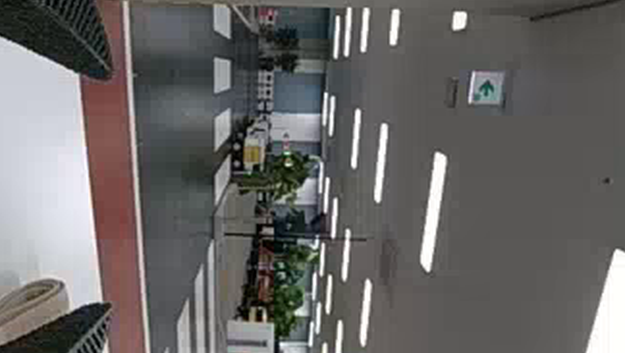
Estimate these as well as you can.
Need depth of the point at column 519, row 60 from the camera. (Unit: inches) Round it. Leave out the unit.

120

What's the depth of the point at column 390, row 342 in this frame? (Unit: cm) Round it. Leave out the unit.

583

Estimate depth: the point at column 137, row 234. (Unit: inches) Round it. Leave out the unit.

125

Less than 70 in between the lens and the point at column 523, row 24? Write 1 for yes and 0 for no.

0

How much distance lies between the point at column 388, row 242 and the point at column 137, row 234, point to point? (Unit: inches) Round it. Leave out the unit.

155

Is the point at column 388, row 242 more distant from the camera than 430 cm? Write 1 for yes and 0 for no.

1

